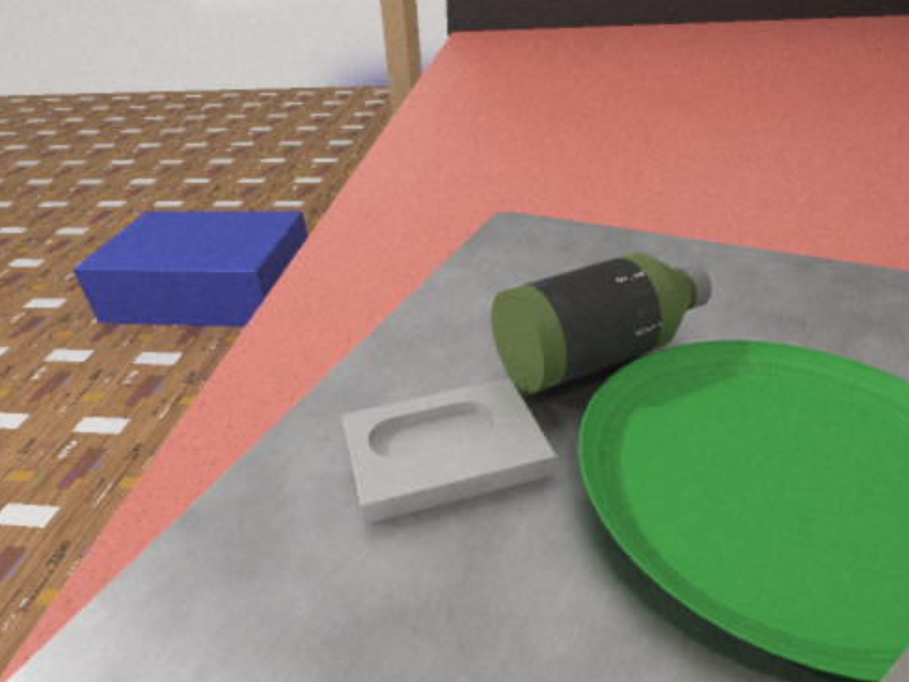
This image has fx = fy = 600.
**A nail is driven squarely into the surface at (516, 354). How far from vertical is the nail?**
about 90 degrees

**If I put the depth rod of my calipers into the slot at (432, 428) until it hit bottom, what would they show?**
about 0.7 cm

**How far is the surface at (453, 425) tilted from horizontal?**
about 0 degrees

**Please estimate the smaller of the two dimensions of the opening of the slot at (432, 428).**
about 3.2 cm

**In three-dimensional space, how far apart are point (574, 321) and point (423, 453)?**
about 11.3 cm

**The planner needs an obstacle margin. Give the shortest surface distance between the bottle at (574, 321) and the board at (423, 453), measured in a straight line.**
about 0.8 cm

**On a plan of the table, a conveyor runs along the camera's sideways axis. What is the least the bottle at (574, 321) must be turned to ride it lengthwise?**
about 25 degrees

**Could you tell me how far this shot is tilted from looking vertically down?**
about 55 degrees

